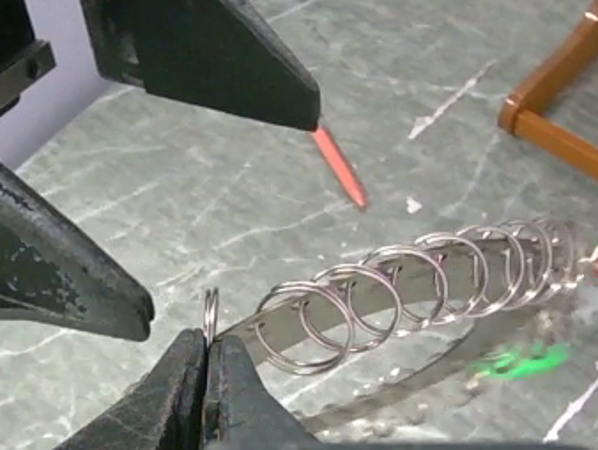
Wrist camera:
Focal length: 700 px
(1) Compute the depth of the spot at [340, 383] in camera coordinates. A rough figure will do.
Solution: roughly 49 cm
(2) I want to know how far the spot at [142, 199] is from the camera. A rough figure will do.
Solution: roughly 61 cm
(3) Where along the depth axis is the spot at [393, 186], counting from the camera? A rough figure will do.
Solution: roughly 57 cm
